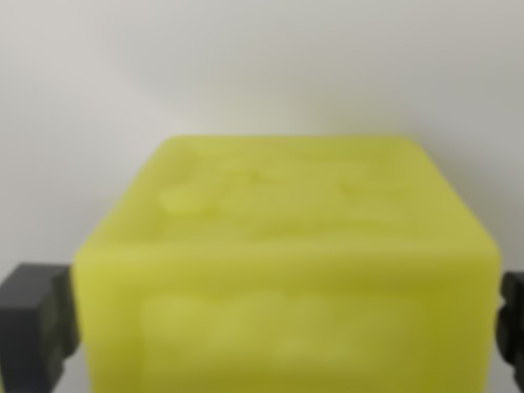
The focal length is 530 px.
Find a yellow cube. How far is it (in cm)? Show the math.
Position in the image: (286, 247)
Endpoints: (73, 264), (500, 264)
Size in pixels = 500 - 73 = 427 px
Actual size ≈ 5.5 cm
Distance from the camera = focal length · actual size / size in pixels = 530 · 5.5 / 427 = 6.8 cm
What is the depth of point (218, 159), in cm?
9.8
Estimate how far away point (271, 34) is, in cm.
11.1
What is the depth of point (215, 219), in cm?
7.6
